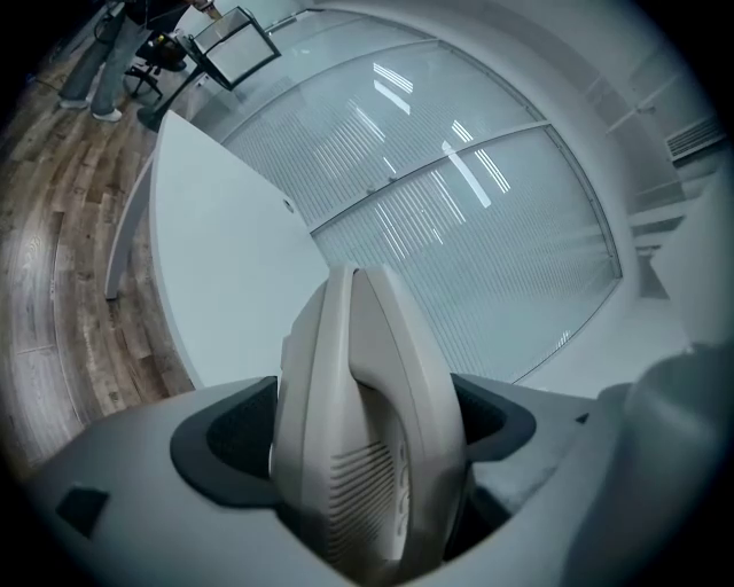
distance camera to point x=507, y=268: 0.649 meters
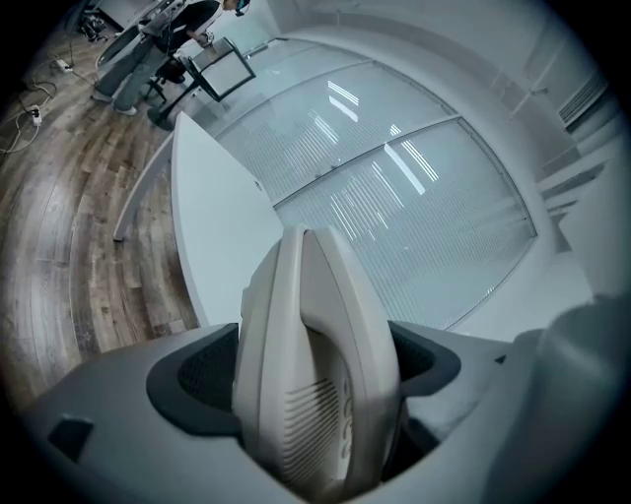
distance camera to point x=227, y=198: 0.396 meters
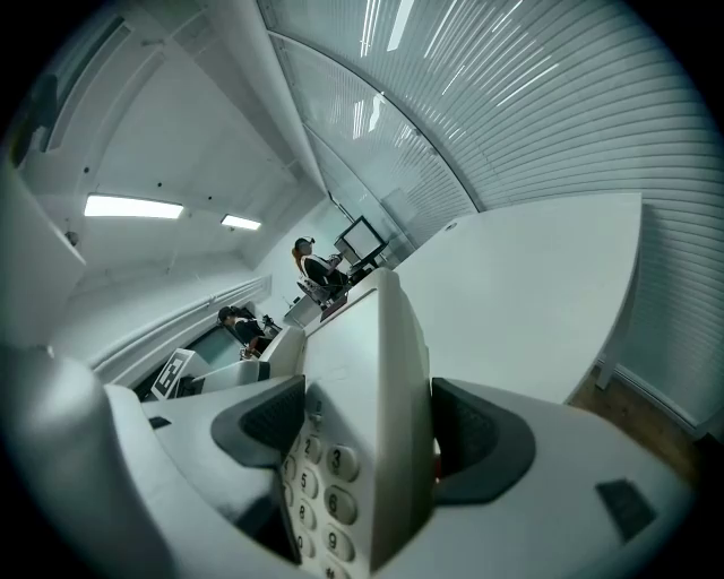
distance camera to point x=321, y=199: 4.357 meters
